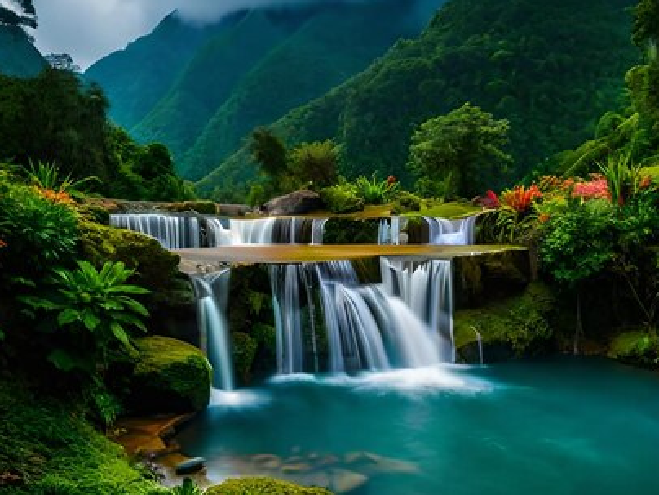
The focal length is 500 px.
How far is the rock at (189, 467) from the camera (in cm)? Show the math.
Opposite edges: (174, 471), (205, 461)
True size ≈ 30.0 cm
Size in pixels = √((205 − 174)² + (471 − 461)²) = 33 px
Distance from the camera = focal length × true size / size in pixels = 500 × 30.0 / 33 = 454.5 cm
